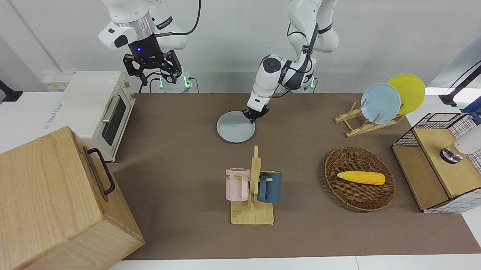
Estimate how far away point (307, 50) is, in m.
0.876
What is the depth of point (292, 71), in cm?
89.4
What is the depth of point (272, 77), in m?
0.843
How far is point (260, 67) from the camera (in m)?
0.850
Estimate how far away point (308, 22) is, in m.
0.841
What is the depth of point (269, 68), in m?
0.829
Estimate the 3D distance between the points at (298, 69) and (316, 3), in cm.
23.2
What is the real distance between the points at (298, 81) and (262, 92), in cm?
14.9
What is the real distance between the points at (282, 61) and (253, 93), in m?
0.168
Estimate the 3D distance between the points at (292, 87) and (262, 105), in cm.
14.1
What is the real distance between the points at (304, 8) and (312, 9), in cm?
3.1
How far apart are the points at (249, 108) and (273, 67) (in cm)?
25.0
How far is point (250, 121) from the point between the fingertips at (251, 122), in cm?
2.4
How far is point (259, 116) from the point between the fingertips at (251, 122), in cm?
5.8
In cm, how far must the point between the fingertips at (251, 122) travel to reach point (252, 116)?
6.8
